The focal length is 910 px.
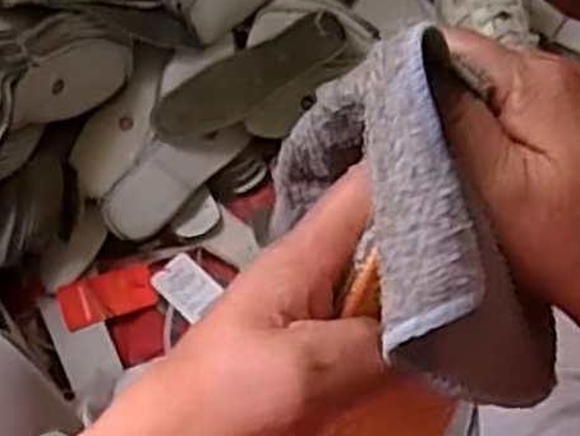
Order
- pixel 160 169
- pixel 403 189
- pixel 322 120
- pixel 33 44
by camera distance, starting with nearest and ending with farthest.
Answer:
pixel 403 189
pixel 322 120
pixel 33 44
pixel 160 169

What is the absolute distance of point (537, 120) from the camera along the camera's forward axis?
26.6 centimetres

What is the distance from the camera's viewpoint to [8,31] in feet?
2.73

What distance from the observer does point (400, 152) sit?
247 millimetres

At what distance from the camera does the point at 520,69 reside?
27.4 centimetres

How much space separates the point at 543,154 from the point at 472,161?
0.02 metres

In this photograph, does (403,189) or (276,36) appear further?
(276,36)

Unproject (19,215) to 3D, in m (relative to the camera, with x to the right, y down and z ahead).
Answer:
(-0.257, -0.002, 0.862)

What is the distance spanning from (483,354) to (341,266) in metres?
0.05

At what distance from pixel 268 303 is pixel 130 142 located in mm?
683

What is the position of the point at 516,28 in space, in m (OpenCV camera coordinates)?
(0.223, -0.186, 0.909)

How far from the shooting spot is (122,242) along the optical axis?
915mm

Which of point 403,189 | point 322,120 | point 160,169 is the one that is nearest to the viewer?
point 403,189

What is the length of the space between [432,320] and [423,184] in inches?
1.42

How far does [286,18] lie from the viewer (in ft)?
3.20

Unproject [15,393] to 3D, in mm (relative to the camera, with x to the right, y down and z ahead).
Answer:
(-126, 80, 413)

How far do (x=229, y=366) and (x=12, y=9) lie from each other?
68.3cm

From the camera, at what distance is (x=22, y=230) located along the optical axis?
856mm

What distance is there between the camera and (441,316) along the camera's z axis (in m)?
0.24

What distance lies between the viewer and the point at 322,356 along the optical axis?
0.26 meters

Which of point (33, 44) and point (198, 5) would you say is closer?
point (33, 44)

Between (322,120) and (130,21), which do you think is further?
(130,21)

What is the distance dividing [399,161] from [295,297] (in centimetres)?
5.1
